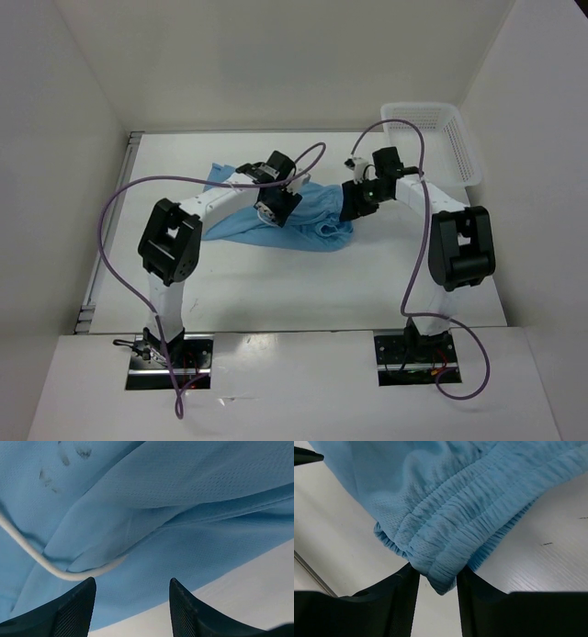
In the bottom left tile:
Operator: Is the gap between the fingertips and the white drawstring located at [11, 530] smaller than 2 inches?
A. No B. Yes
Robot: A
